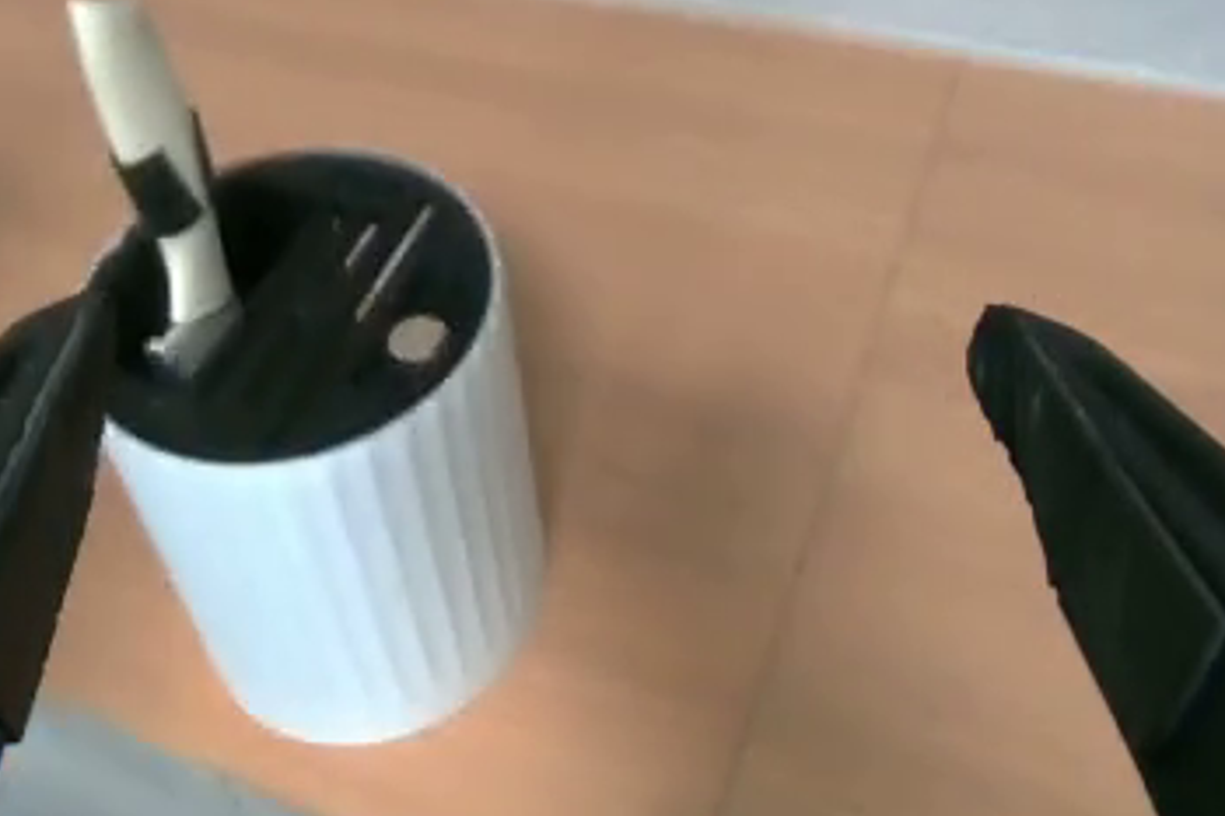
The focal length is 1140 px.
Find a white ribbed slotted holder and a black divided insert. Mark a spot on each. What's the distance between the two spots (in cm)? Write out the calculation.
White ribbed slotted holder: at (351, 555), depth: about 38.0 cm
Black divided insert: at (306, 383), depth: about 36.5 cm
Offset across the image: about 5.9 cm
Depth offset = 38.0 - 36.5 = 1.5 cm
Straight-line distance = sqrt(offset across the image^2 + depth offset^2) = sqrt(5.9^2 + 1.5^2) = 6.1 cm
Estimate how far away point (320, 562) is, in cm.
38.0
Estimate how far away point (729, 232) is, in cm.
68.0
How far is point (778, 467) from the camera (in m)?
0.57
